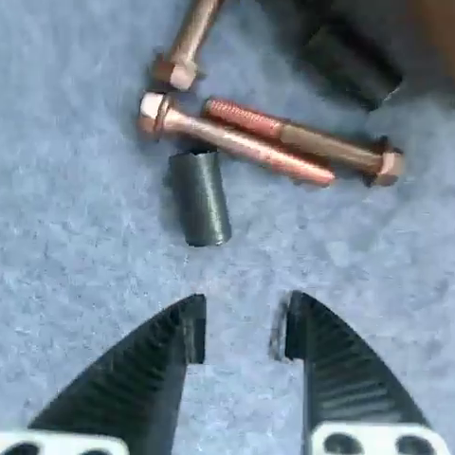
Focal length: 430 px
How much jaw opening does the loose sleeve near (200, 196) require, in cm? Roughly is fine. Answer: 2
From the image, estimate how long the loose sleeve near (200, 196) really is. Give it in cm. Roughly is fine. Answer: 4
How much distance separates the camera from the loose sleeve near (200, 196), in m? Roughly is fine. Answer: 0.17
